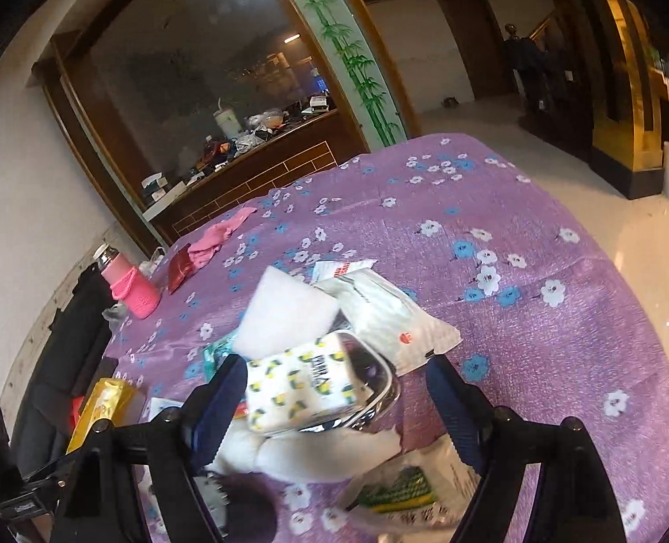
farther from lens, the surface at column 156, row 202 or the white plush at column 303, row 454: The surface at column 156, row 202.
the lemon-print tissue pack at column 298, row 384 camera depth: 15.9 centimeters.
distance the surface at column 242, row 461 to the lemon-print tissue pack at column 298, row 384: 7.1 centimeters.
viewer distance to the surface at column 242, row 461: 14.3 centimeters.
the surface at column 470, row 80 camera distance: 305.6 centimeters.
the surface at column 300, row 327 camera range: 21.6 centimeters.
